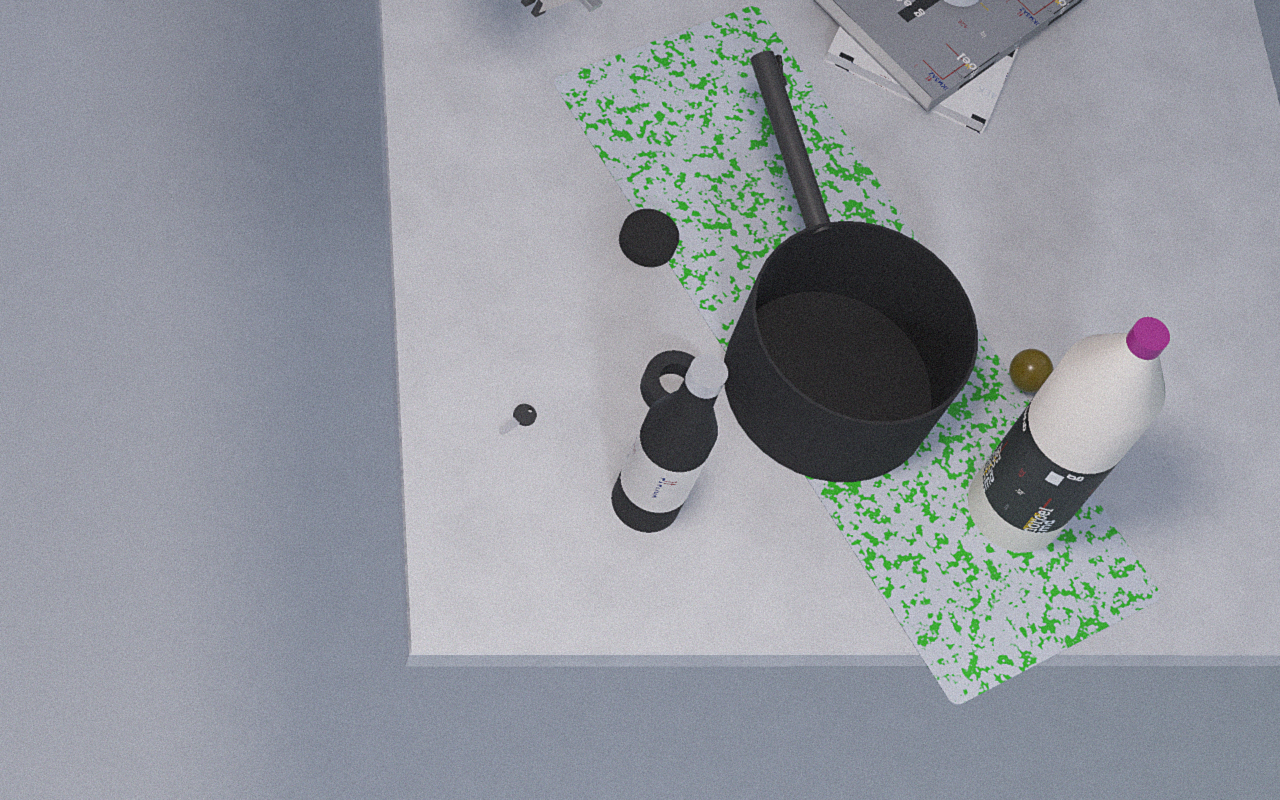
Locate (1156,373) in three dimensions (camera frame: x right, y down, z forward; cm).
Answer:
(40.6, -2.1, 194.6)

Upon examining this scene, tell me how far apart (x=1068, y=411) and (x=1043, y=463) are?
77 mm

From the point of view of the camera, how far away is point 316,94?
10.901ft

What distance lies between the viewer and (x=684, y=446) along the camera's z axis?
1968mm

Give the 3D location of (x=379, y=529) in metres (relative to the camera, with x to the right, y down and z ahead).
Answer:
(-0.320, 0.159, 3.039)

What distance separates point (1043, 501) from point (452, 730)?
42.08 inches

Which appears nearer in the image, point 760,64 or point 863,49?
point 760,64

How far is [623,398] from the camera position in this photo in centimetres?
215.3

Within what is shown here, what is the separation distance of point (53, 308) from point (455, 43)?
995 mm

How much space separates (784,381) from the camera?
2.059m

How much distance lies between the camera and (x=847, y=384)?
2203 mm

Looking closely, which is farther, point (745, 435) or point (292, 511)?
point (292, 511)

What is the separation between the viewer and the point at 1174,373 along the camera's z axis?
2291 millimetres

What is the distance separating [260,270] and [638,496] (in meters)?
1.252

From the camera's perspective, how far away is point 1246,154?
7.987 ft

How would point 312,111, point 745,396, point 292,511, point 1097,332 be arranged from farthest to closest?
point 312,111, point 292,511, point 1097,332, point 745,396

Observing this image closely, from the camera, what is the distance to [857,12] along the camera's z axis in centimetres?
236.6
